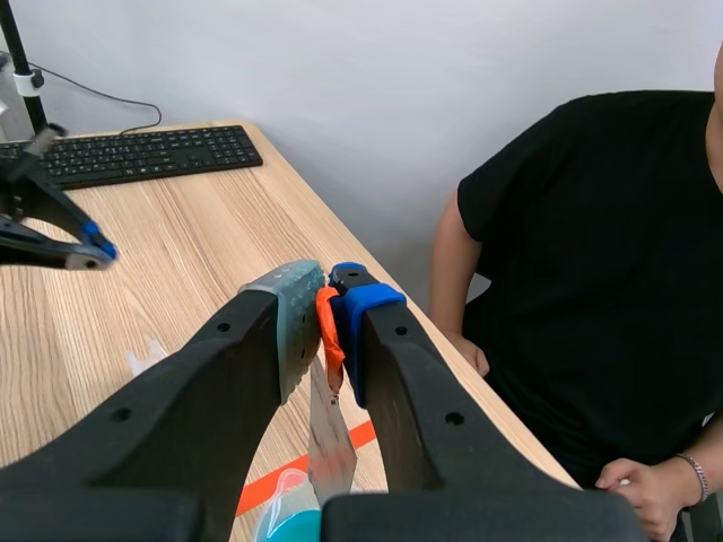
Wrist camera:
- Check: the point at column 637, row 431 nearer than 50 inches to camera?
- Yes
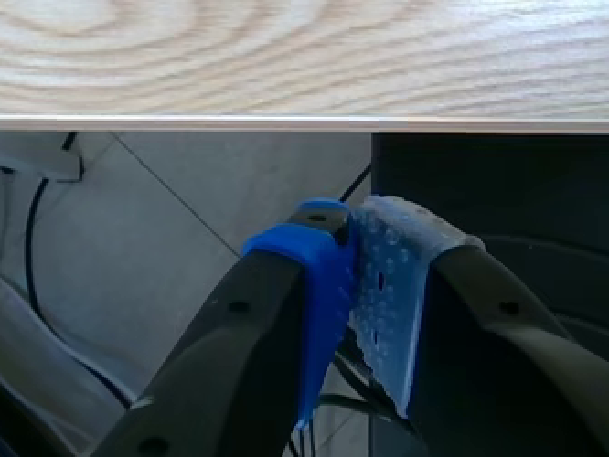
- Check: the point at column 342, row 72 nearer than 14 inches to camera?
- Yes
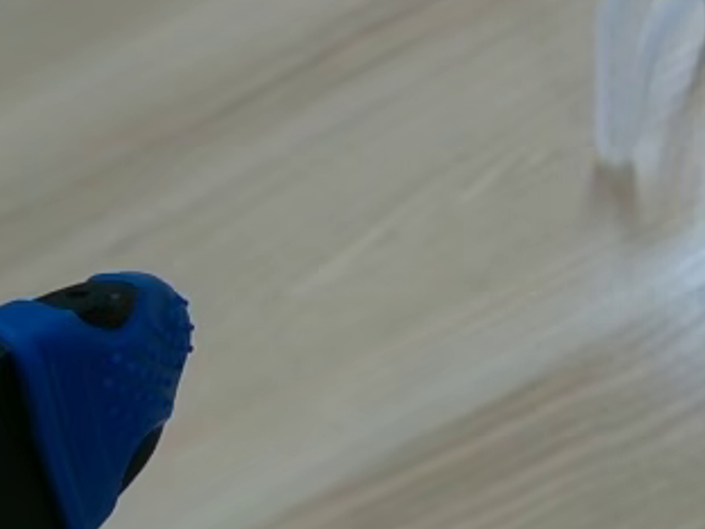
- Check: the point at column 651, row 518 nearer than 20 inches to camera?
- Yes
